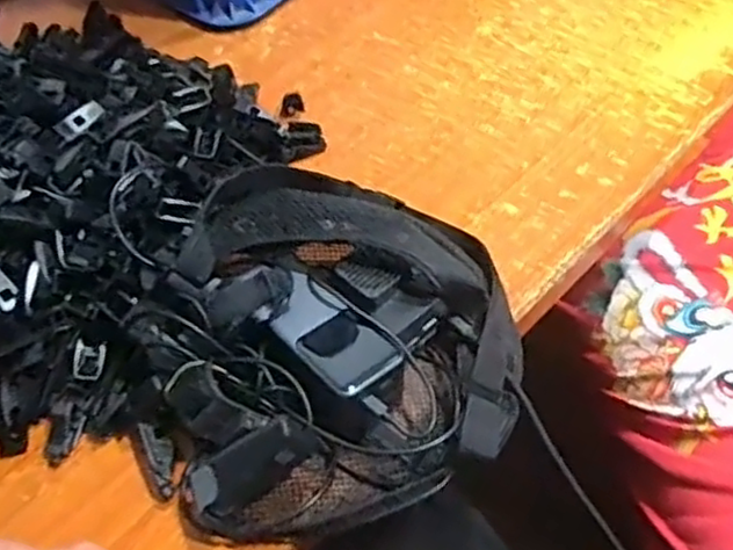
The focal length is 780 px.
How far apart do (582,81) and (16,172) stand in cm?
47.7

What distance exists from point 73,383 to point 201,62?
1.156 ft

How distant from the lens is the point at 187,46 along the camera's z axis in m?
0.819

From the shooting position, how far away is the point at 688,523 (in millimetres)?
594

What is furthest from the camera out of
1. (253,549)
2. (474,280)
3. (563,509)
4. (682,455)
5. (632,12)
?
(632,12)

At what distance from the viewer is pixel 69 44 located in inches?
31.49

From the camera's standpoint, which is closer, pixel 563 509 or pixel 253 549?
pixel 253 549

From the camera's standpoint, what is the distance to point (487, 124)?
68.8cm

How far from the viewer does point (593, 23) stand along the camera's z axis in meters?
0.752

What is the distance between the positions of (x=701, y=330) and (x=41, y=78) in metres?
0.612

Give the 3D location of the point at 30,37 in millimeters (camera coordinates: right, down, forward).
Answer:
(-350, -250, 858)

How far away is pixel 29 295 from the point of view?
1.871 ft

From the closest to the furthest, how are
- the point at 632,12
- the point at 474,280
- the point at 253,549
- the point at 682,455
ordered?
the point at 253,549, the point at 474,280, the point at 682,455, the point at 632,12

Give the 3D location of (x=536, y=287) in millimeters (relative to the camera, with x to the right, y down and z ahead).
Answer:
(127, 9, 575)

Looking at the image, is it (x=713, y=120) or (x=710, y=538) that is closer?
(x=710, y=538)

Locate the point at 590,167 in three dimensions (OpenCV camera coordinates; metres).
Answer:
(0.189, -0.090, 0.640)

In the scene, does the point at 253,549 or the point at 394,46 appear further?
the point at 394,46

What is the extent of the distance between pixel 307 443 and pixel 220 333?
3.76 inches

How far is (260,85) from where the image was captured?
2.490 ft

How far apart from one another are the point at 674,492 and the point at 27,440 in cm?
48.5

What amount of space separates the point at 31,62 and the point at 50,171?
0.203m

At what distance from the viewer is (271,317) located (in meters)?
0.520

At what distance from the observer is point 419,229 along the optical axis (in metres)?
0.558
